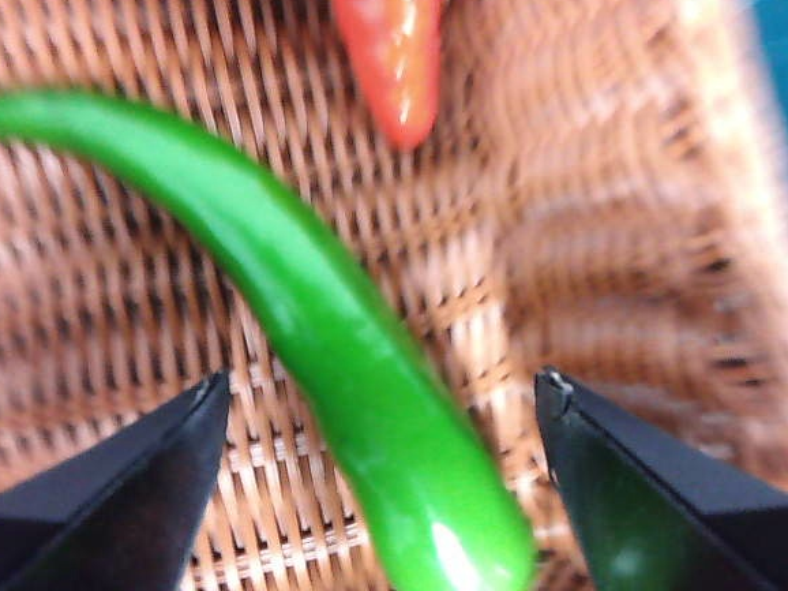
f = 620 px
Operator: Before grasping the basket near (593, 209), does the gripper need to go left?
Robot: Nope.
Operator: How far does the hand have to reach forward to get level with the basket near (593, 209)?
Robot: 2.2 centimeters ahead.
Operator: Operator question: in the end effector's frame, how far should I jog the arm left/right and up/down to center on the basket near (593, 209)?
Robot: Move 4.3 centimeters right and 3.6 centimeters up.
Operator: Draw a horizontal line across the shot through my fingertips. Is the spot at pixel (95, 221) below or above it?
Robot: In the shot, the spot at pixel (95, 221) is above the fingertips.
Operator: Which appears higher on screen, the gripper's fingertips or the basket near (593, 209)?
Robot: The basket near (593, 209) is higher in the image.
